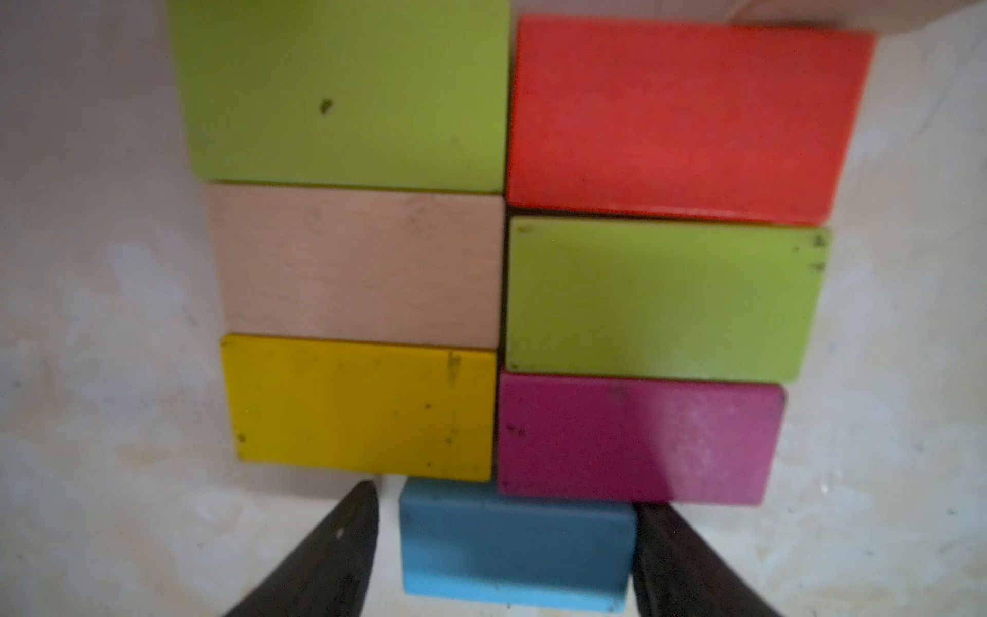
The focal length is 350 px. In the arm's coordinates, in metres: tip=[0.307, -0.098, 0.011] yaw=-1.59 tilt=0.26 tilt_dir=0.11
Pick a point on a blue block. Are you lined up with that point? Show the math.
Blue block: at (512, 545)
Going straight down, the gripper lands at: (499, 501)
Error right in the picture ≈ 0.004 m
Error up in the picture ≈ -0.002 m
Picture right, in the arm's axes = (cos(yaw), sin(yaw)) = (cos(-1.59), sin(-1.59)) = (-0.019, -1.000)
Picture up, in the arm's axes = (-sin(yaw), cos(yaw)) = (1.000, -0.019)
Move = error right × picture right + error up × picture up = 0.004 × (-0.019, -1.000) + (-0.002) × (1.000, -0.019) = (-0.002, -0.004) m
New position = tip + move = (0.307, -0.098) + (-0.002, -0.004) = (0.305, -0.102) m
Length of the move = √((-0.002)² + (-0.004)²) = 0.004 m
Lined up (within 0.02 m)? 0.004 < 0.02, so yes
